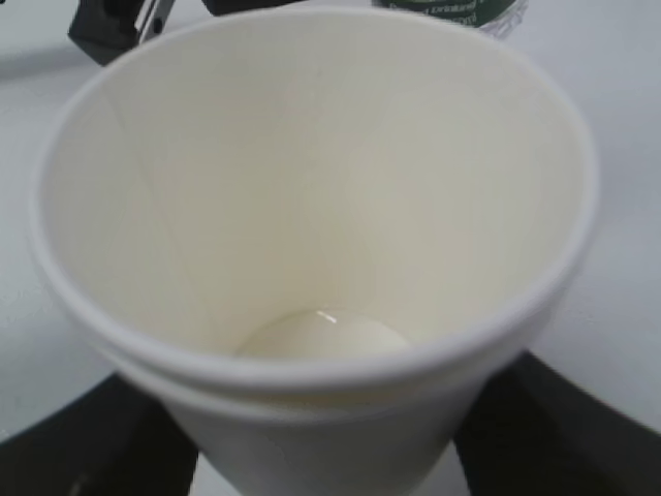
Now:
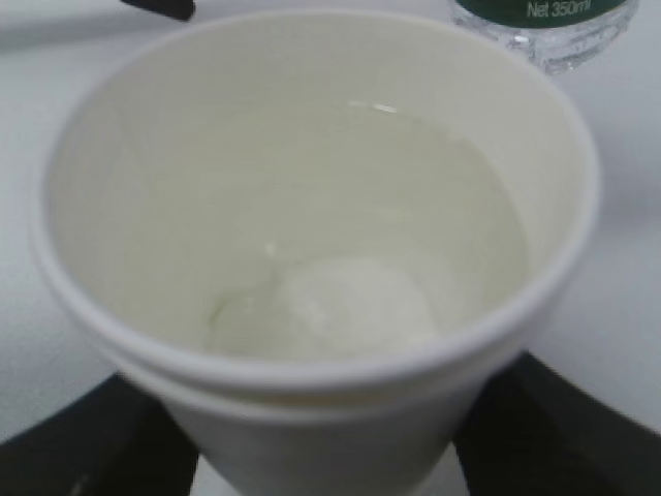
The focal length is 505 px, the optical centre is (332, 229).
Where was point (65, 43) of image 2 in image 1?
[22, 78]
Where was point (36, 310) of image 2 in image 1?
[12, 318]
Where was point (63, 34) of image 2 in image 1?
[20, 69]
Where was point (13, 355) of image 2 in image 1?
out of view
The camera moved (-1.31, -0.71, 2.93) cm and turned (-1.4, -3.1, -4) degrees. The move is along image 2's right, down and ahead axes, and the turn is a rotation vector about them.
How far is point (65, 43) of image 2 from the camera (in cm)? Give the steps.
In image 1: (22, 78)
Lens distortion: small
Corrected for the turn = (22, 78) rotated by (1.4, 3.1, 4) degrees = (67, 49)
Shift in y = 49 - 43 = 6 px, too small to triangulate
Depth by eye: about 34.1 cm
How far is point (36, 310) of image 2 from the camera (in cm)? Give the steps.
In image 1: (12, 318)
Lens distortion: small
Corrected for the turn = (12, 318) rotated by (1.4, 3.1, 4) degrees = (45, 282)
Shift in y = 282 - 310 = -28 px
Pixels from centre = 282 - 229 = 53 px
Depth = (focal length * move down - pixels from centre * move ahead) / shift = (505 * (-0.71) - 53 * 2.93) / (-28) = (-358.55 - 155.29) / (-28) = -513.84 / (-28) = 18.4 cm
